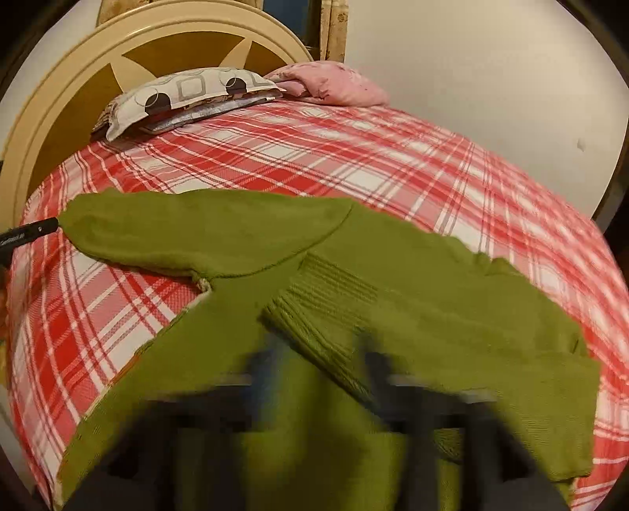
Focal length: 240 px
Determine the distance from the green knit sweater at pixel column 393, row 315 to the pink cloth at pixel column 334, row 87. Round it.
about 93 cm

Determine the distance from the red plaid bed cover at pixel column 354, row 165 to the patterned pillow at pixel column 185, row 96. Round it.
about 51 cm

Determine the distance from the point at column 382, row 183 to the point at column 303, row 196. Round it.
about 12 cm

Determine the distance from the point at column 310, row 377 to the point at column 243, row 116. Round it.
about 64 cm

